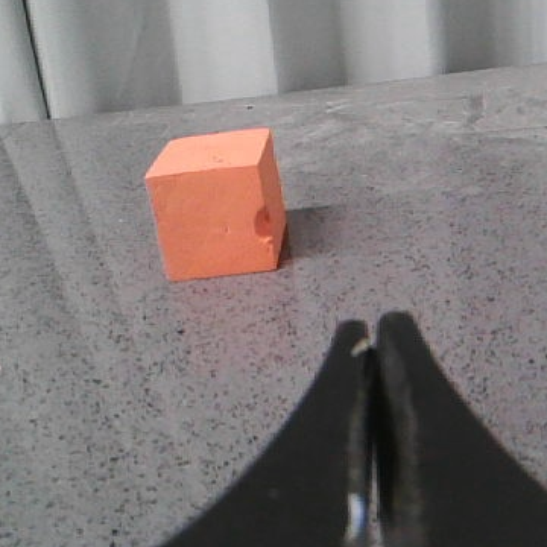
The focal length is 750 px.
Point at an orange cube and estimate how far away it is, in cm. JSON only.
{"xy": [213, 183], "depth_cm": 38.5}
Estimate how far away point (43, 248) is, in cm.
46.2
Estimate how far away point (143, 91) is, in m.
0.745
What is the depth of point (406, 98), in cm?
68.6
